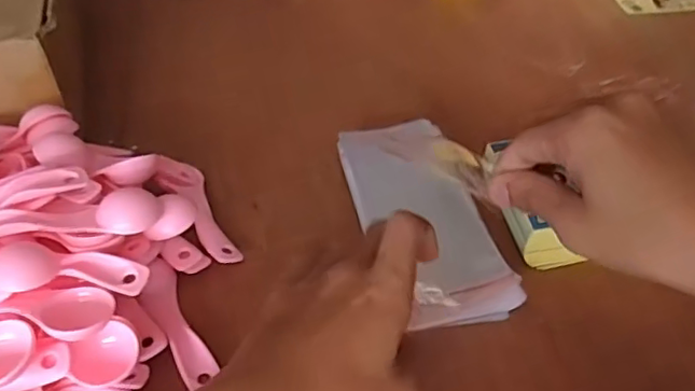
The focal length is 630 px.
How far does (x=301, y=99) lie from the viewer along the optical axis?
1.904 ft

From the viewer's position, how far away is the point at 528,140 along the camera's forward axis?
300 millimetres

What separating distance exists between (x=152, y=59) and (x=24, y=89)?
16.9cm

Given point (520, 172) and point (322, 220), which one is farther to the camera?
point (322, 220)

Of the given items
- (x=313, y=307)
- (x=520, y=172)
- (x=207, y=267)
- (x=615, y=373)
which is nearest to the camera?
(x=313, y=307)

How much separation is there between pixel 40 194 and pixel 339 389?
0.22 meters

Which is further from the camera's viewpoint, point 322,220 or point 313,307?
point 322,220

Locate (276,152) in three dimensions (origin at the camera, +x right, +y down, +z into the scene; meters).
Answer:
(-0.059, -0.036, 0.523)

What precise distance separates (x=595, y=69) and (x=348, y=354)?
445 millimetres

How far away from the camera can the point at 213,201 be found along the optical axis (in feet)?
1.55

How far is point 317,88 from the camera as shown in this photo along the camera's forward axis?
0.59 m

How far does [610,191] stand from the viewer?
26.3 cm

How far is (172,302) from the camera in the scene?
39.6 cm

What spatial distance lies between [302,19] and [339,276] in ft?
1.47

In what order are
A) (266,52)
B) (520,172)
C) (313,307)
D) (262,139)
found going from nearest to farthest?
(313,307) < (520,172) < (262,139) < (266,52)

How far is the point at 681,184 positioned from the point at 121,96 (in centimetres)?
47.7

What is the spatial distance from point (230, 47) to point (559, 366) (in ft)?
1.46

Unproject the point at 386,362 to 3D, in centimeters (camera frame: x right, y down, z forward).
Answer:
(1.7, 7.3, 27.7)

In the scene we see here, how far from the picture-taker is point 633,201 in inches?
10.14

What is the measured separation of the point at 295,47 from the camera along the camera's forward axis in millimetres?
640

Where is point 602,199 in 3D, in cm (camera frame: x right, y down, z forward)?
(10.8, 0.2, 26.5)

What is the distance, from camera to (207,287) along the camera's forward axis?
41.4 centimetres

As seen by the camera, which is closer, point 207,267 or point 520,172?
point 520,172
